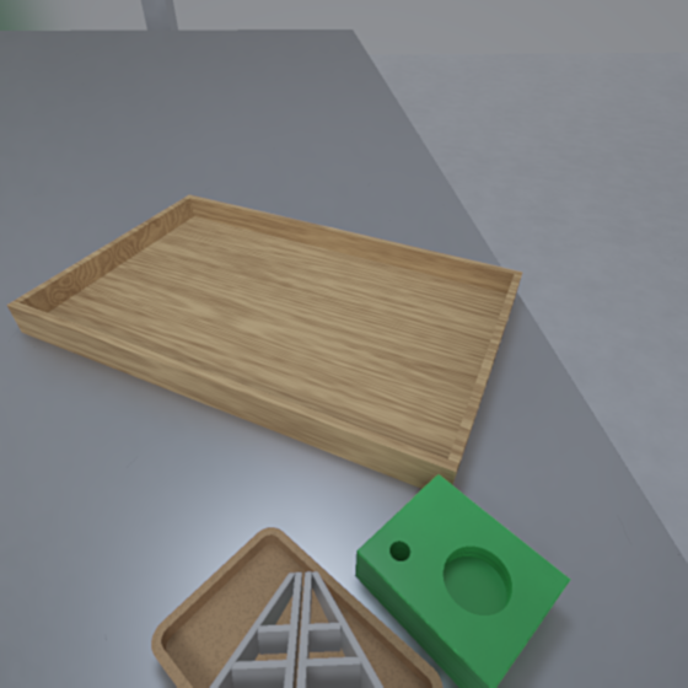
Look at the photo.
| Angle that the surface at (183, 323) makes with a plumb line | 90° |
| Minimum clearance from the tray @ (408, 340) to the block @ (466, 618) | 0.4 centimeters |
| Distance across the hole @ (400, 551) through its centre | 0.8 centimeters |
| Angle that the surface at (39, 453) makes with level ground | 0° |
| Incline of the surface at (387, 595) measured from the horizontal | 90° |
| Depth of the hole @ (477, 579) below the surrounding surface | 0.9 centimeters |
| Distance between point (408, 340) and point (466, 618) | 17.1 centimeters |
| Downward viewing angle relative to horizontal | 41° |
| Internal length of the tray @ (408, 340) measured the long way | 27.9 centimeters |
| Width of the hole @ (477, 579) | 2.5 centimeters |
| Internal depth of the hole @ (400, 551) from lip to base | 1.6 centimeters |
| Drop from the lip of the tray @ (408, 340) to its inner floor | 1.7 centimeters |
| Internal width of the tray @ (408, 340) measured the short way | 17.1 centimeters |
